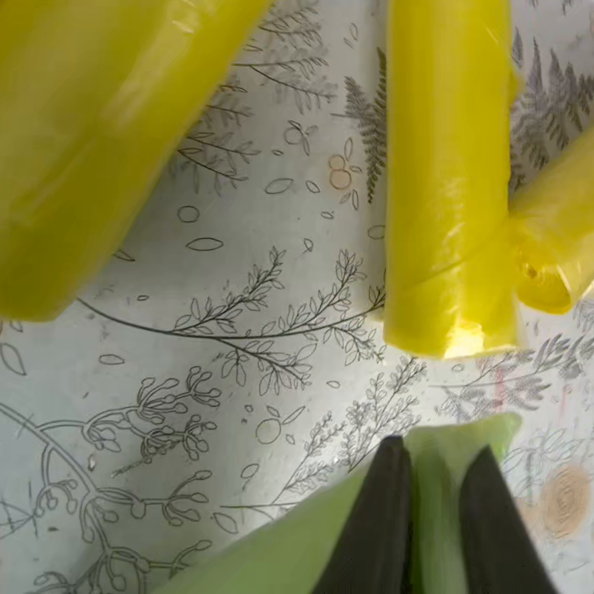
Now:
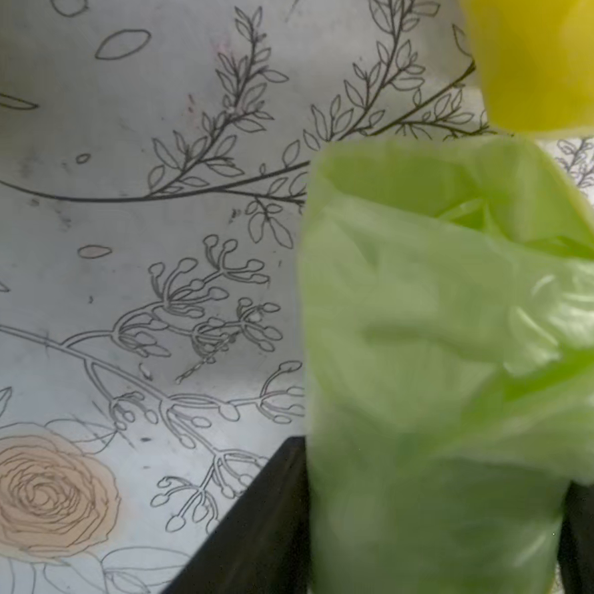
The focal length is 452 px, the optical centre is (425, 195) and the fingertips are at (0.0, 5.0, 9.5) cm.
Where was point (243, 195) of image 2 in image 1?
[229, 346]
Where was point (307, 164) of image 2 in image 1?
[273, 337]
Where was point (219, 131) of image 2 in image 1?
[234, 305]
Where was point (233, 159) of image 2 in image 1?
[234, 322]
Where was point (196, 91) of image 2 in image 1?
[232, 279]
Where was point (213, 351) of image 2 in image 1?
[154, 453]
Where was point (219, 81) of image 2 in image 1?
[247, 278]
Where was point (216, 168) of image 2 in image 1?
[221, 325]
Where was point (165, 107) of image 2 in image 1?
[211, 283]
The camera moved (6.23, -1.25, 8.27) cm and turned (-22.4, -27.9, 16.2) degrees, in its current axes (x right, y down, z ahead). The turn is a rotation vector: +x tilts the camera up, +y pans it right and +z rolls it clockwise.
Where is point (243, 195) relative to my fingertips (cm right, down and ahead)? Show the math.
Match in image 1: (229, 346)
Lens distortion: small
With the camera's turn undone = (229, 346) rotated by (22.4, 27.9, -16.2) degrees = (484, 172)
Disparity in x = 484 - 243 = 241 px
Pixels from centre = 484 - 425 = 59 px
Depth = (focal length * move right - pixels from centre * move ahead) / disparity = (452 * 6.23 - 59 * 8.27) / 241 = (2815.96 - 487.93) / 241 = 2328.03 / 241 = 9.7 cm
Right of the camera = (x - centre x) * depth / focal length = (243 - 425) * 9.7 / 452 = -3.9 cm
Down from the camera = (y - centre y) * depth / focal length = (195 - 195) * 9.7 / 452 = 0.0 cm
Offset = (right, down, depth) - fingertips = (-3.9, 0.0, 9.7) - (0.0, 5.0, 9.5) = (-3.9, -5.0, 0.2) cm
Between the fingers? no
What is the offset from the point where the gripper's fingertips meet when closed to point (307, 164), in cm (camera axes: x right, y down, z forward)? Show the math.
Match in image 1: (273, 337)
Lens distortion: small
With the camera's turn undone = (273, 337) rotated by (22.4, 27.9, -16.2) degrees = (519, 157)
Disparity in x = 519 - 307 = 212 px
Pixels from centre = 519 - 425 = 94 px
Depth = (focal length * move right - pixels from centre * move ahead) / disparity = (452 * 6.23 - 94 * 8.27) / 212 = (2815.96 - 777.38) / 212 = 2038.58 / 212 = 9.6 cm
Right of the camera = (x - centre x) * depth / focal length = (307 - 425) * 9.6 / 452 = -2.5 cm
Down from the camera = (y - centre y) * depth / focal length = (164 - 195) * 9.6 / 452 = -0.7 cm
Offset = (right, down, depth) - fingertips = (-2.5, -0.7, 9.6) - (0.0, 5.0, 9.5) = (-2.5, -5.7, 0.1) cm
Between the fingers? no
